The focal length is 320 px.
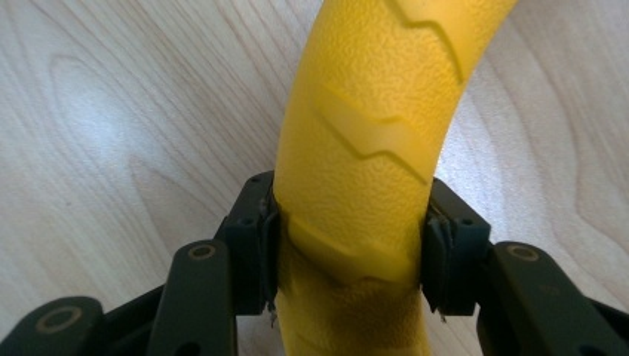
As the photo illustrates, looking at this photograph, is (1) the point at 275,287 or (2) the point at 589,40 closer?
(1) the point at 275,287

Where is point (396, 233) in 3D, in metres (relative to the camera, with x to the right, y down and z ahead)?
(0.017, 0.012, 0.066)

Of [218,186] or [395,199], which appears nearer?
[395,199]

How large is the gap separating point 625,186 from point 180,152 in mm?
157

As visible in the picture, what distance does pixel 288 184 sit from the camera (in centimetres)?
6.9

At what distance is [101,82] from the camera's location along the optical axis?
11.2 cm

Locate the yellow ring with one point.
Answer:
[368,140]

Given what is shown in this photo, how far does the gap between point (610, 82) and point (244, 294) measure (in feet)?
0.438

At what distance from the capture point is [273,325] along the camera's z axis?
0.407 feet

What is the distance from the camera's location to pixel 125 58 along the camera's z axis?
111 mm

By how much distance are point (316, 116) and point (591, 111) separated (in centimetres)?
10.6

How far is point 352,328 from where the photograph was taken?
0.069 meters

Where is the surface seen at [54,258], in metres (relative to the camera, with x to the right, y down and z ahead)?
(-0.099, 0.031, 0.122)

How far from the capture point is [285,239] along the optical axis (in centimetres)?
7.2

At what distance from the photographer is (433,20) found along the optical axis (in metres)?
0.055

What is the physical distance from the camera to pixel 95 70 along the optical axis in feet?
0.366

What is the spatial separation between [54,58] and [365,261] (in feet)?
0.412
